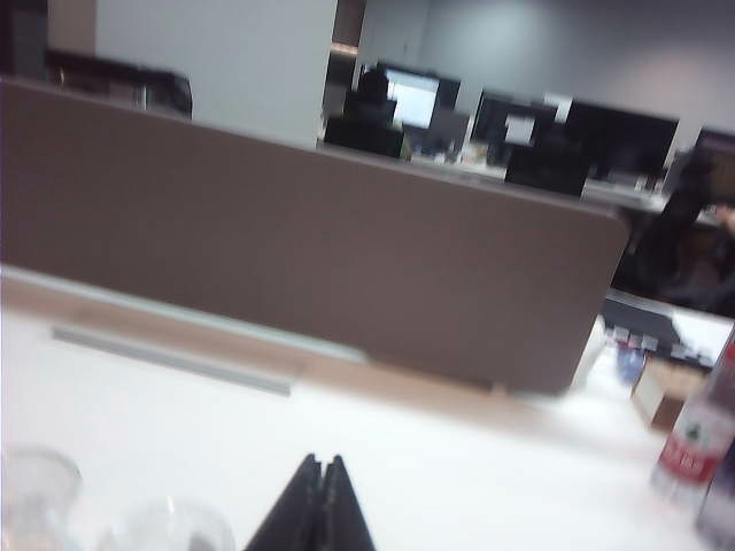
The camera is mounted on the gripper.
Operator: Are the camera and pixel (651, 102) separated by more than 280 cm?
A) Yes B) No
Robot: A) Yes
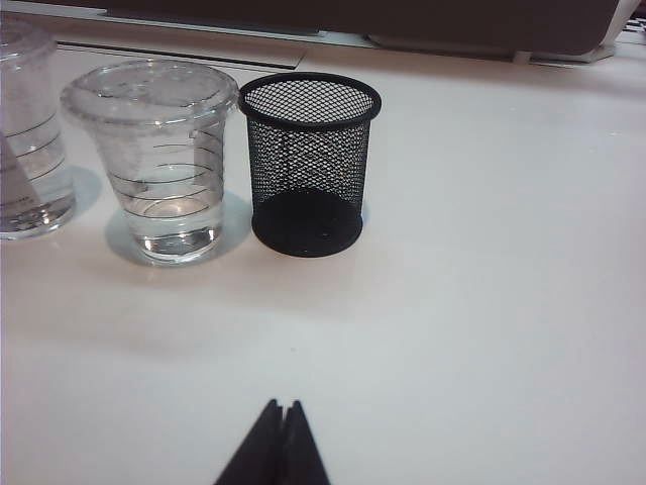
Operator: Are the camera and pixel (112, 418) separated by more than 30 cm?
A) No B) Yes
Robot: A) No
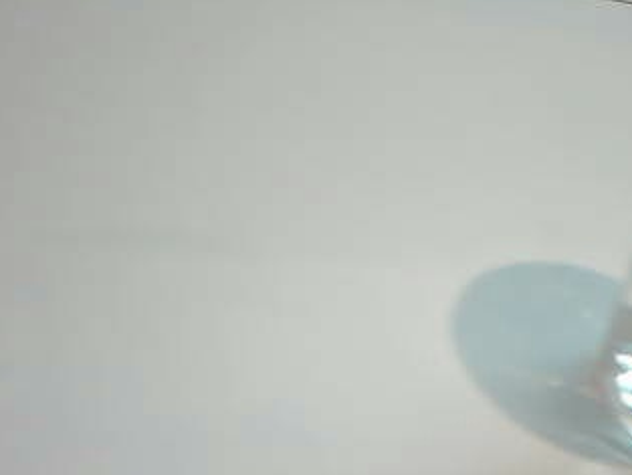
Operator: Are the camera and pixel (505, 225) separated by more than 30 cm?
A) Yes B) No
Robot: A) Yes
